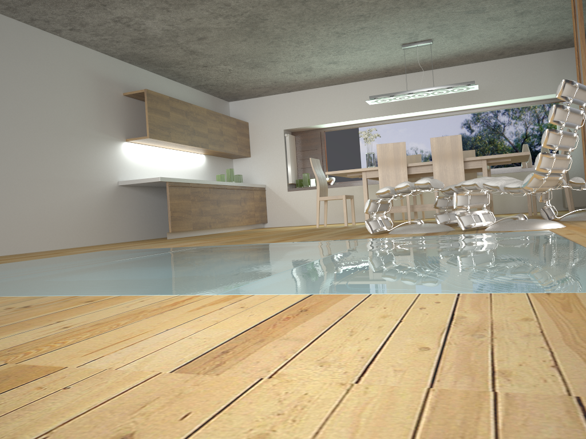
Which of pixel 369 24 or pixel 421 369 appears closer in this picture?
pixel 421 369

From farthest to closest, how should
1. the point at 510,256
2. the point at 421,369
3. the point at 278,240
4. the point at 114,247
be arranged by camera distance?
the point at 114,247
the point at 278,240
the point at 510,256
the point at 421,369

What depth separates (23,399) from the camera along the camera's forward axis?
2.16 feet

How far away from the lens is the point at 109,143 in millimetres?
6518

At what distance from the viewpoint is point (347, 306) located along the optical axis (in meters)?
1.15

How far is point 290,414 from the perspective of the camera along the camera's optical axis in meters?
0.55

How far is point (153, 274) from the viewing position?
2.18 meters

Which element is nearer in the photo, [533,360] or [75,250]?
[533,360]

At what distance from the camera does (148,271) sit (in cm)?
233

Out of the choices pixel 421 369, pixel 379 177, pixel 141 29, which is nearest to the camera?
pixel 421 369

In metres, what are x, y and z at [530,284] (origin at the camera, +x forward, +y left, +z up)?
(1.27, -0.60, -0.20)

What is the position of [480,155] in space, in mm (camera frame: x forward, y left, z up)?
(8532, -3152, 827)

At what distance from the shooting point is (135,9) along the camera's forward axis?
17.3 ft

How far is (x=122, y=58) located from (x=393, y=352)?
685 centimetres

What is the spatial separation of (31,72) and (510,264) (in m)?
5.42

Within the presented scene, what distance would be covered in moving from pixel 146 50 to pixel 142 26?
842 millimetres

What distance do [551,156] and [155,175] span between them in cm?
547

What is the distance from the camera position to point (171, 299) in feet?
4.68

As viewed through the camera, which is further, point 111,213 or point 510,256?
point 111,213

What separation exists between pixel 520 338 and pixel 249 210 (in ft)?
26.4

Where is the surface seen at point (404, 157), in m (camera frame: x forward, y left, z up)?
(6.27, -1.38, 0.58)

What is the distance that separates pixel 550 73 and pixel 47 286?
793 centimetres

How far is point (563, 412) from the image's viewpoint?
511 mm
